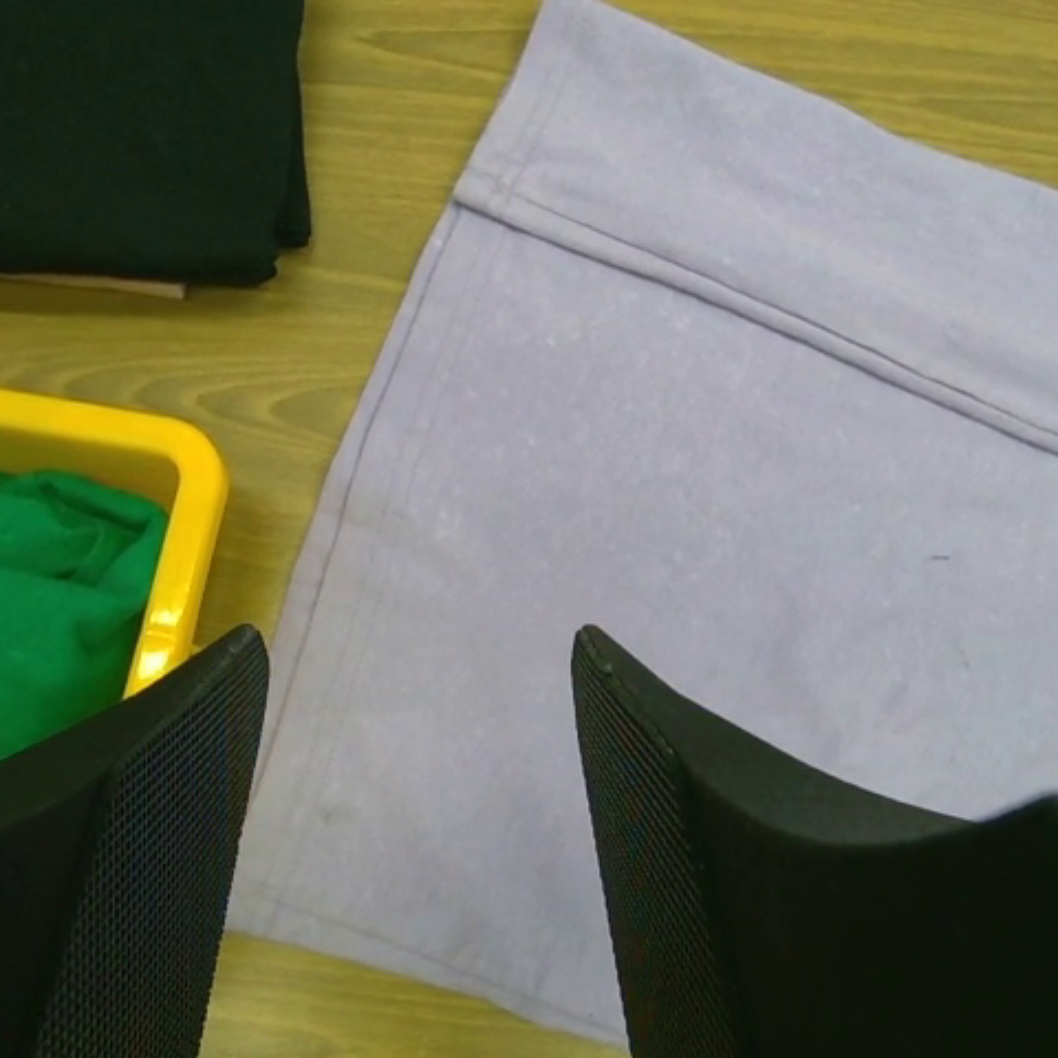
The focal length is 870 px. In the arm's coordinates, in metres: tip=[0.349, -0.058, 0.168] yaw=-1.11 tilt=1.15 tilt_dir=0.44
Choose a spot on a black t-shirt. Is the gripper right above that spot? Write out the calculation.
Black t-shirt: pixel (95, 137)
Going straight down, the gripper lands at: (412, 713)
Error right in the image ≈ -0.111 m
Error up in the image ≈ 0.192 m
Image right, in the arm's axes = (cos(yaw), sin(yaw)) = (cos(-1.11), sin(-1.11)) = (0.445, -0.896)
Image up, in the arm's axes = (-sin(yaw), cos(yaw)) = (0.896, 0.445)
Move = error right × image right + error up × image up = -0.111 × (0.445, -0.896) + 0.192 × (0.896, 0.445) = (0.123, 0.185) m
New position = tip + move = (0.349, -0.058) + (0.123, 0.185) = (0.472, 0.127) m
Length of the move = √(0.123² + 0.185²) = 0.222 m
Lined up (within 0.02 m)? 0.222 ≥ 0.02, so no
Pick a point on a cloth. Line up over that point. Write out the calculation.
Cloth: pixel (765, 386)
Going straight down, the gripper lands at: (412, 713)
Error right in the image ≈ 0.132 m
Error up in the image ≈ 0.120 m
Image right, in the arm's axes = (cos(yaw), sin(yaw)) = (cos(-1.11), sin(-1.11)) = (0.445, -0.896)
Image up, in the arm's axes = (-sin(yaw), cos(yaw)) = (0.896, 0.445)
Move = error right × image right + error up × image up = 0.132 × (0.445, -0.896) + 0.120 × (0.896, 0.445) = (0.166, -0.065) m
New position = tip + move = (0.349, -0.058) + (0.166, -0.065) = (0.515, -0.123) m
Length of the move = √(0.166² + (-0.065)²) = 0.178 m
Lined up to begin with (within 0.02 m)? 0.178 ≥ 0.02, so no
